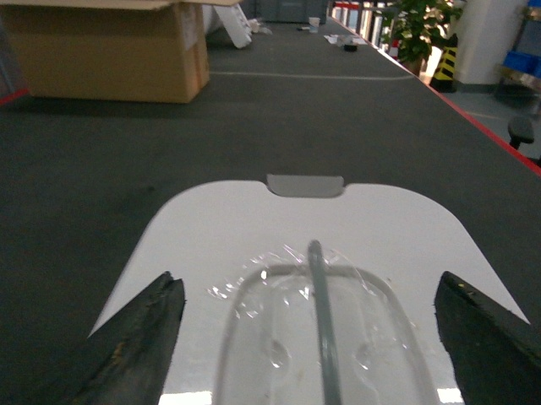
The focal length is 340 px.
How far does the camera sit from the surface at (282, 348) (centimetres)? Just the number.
16.8
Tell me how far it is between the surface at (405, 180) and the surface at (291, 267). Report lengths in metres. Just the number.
0.499
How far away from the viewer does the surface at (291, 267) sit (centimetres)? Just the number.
21.0
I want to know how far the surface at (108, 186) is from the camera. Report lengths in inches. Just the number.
23.4
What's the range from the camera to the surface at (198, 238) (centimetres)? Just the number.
23.0
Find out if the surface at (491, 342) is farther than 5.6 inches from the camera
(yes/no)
no
